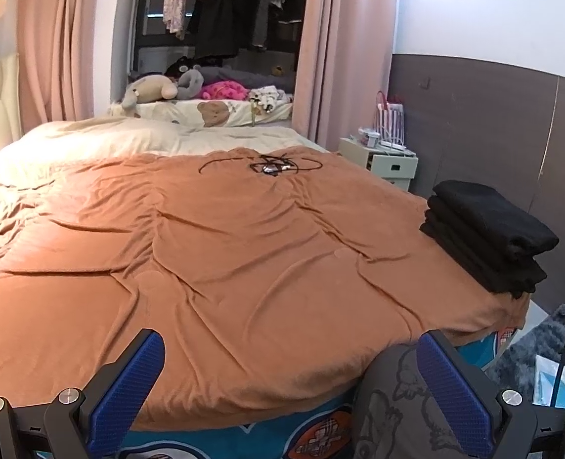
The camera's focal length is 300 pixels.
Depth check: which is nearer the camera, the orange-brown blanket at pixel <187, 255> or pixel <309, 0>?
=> That would be the orange-brown blanket at pixel <187, 255>.
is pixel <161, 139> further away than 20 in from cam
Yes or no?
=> Yes
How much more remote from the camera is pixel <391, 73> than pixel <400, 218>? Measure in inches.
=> The gap is 43.0 in.
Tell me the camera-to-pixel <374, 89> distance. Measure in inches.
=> 69.5 in, roughly.
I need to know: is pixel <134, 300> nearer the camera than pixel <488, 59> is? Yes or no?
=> Yes
